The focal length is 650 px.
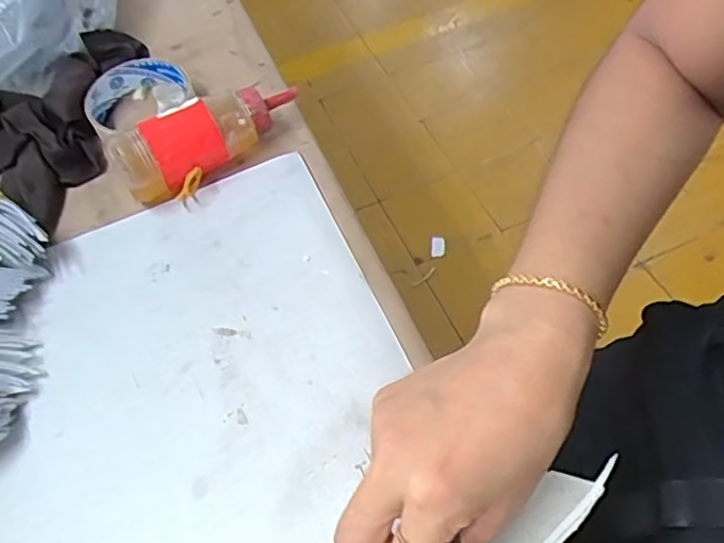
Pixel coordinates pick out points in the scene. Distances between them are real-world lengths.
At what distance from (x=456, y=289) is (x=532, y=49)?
0.837 metres

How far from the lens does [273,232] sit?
1.444ft

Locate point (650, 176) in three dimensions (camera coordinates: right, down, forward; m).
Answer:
(0.147, -0.049, 0.333)

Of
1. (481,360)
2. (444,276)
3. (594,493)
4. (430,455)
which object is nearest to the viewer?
(430,455)

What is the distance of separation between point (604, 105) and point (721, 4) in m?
0.072

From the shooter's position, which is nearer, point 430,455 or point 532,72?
point 430,455

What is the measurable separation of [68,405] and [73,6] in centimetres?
35.0

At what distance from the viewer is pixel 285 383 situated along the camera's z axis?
0.375 meters

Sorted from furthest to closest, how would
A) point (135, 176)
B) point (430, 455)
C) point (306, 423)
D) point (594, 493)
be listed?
point (135, 176), point (306, 423), point (594, 493), point (430, 455)

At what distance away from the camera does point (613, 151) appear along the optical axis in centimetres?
33.2

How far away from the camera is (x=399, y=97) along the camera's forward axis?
5.448 feet

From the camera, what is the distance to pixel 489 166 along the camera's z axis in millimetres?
1538

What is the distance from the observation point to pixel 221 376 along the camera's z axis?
1.255 ft

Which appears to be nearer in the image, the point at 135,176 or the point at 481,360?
the point at 481,360

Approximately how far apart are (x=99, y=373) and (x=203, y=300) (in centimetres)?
7.5

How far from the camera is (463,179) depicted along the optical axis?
151.2 cm

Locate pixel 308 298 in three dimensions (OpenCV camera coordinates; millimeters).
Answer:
(-34, 17, 407)

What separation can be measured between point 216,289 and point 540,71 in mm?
1492

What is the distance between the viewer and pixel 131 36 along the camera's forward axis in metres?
0.580

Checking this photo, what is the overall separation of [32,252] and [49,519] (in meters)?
0.173

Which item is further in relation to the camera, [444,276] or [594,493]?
[444,276]

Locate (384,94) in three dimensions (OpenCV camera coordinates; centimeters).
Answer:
(5.9, -45.5, 167.1)

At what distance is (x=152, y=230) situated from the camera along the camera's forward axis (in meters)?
0.452
